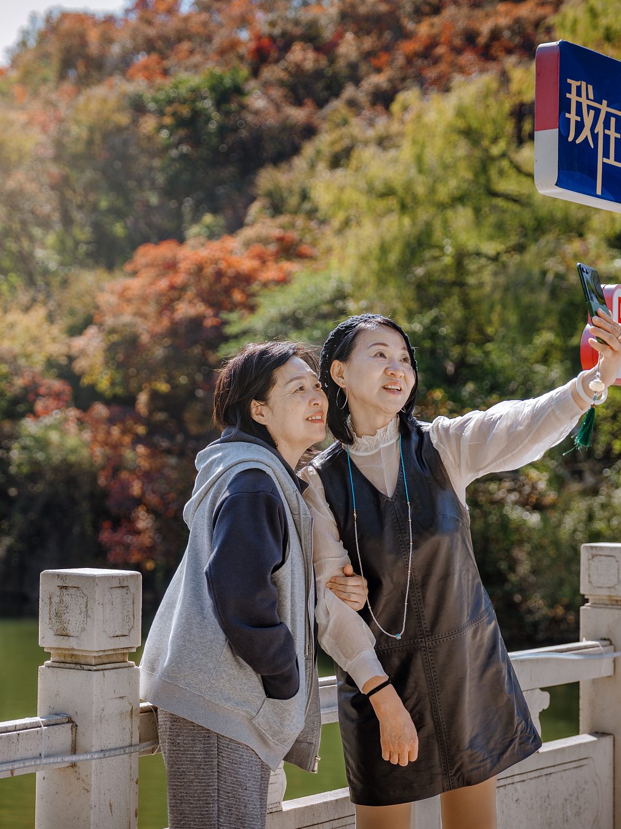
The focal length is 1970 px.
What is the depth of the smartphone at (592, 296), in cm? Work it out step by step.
Edge pixels: (577, 262), (590, 322)
True size across the view ≈ 11.4 cm
Size in the image = √((590 − 577)² + (322 − 262)²) = 61 px
Distance from the camera = focal length × true size / size in the image = 1970 × 11.4 / 61 = 368.2 cm
